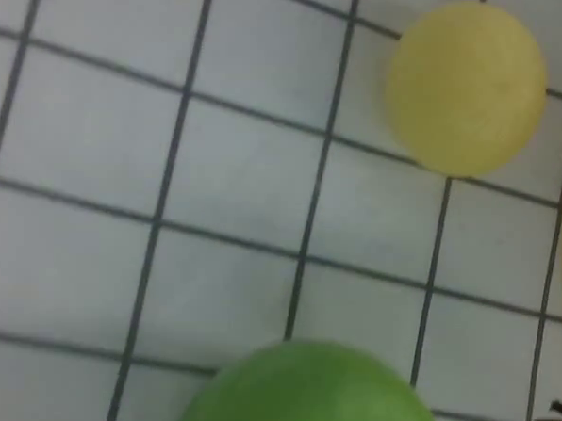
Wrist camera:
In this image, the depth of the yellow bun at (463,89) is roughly eleven inches.
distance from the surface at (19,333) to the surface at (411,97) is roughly six inches
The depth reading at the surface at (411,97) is eleven inches.
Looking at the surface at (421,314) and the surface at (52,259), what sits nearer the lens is the surface at (52,259).
